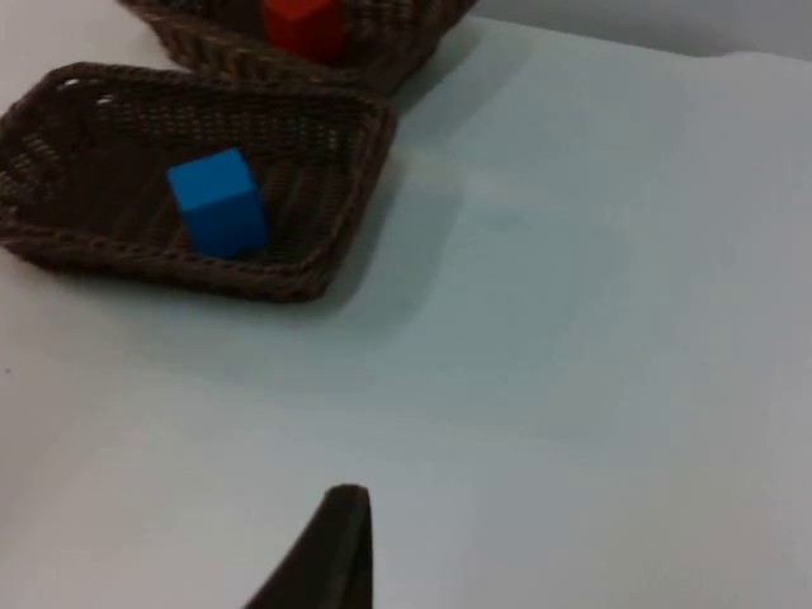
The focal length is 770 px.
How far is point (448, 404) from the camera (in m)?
0.47
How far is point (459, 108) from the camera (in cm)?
67.0
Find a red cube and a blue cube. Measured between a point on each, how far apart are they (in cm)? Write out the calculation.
Red cube: at (306, 28), depth ≈ 65.7 cm
Blue cube: at (216, 189), depth ≈ 51.5 cm
Gap in the image plane ≈ 16.6 cm
Depth gap = 65.7 - 51.5 = 14.2 cm
Total distance = sqrt(gap in the image plane^2 + depth gap^2) = sqrt(16.6^2 + 14.2^2) = 21.8 cm
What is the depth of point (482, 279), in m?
0.54
